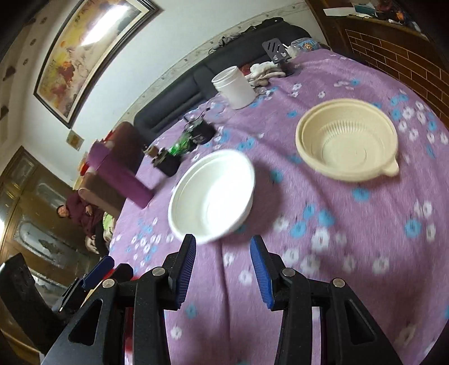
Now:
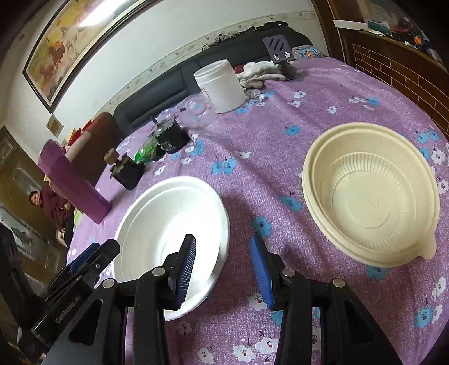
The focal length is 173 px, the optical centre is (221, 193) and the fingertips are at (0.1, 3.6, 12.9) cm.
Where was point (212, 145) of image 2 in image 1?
[235, 132]
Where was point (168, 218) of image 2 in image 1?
[210, 184]
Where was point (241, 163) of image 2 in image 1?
[258, 140]
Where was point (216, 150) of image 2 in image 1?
[239, 135]
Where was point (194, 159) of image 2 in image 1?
[222, 144]
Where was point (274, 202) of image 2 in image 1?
[282, 159]
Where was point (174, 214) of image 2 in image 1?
[215, 179]
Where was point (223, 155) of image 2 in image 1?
[244, 137]
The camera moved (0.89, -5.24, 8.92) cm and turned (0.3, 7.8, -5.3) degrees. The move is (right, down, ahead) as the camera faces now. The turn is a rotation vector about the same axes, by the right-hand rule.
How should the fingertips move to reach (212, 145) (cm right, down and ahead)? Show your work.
Same point in image 1: (235, 132)
Lens distortion: too large to triangulate
Estimated depth ≈ 26.1 cm
Right of the camera ≈ -1.4 cm
Down from the camera ≈ -7.5 cm
Offset = (right, down, depth) - fingertips = (-1.4, -7.5, 26.1) - (0.1, 3.6, 12.9) = (-1.5, -11.1, 13.2) cm
Between the fingers? no
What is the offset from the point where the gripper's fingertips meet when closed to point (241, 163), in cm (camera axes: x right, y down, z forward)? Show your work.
Same point in image 1: (258, 140)
Lens distortion: too large to triangulate
Estimated depth ≈ 21.0 cm
Right of the camera = (x - centre x) × depth / focal length = (241 - 221) × 21.0 / 173 = 2.4 cm
Down from the camera = (y - centre y) × depth / focal length = (163 - 193) × 21.0 / 173 = -3.6 cm
Offset = (right, down, depth) - fingertips = (2.4, -3.6, 21.0) - (0.1, 3.6, 12.9) = (2.3, -7.2, 8.1) cm
Between the fingers? no
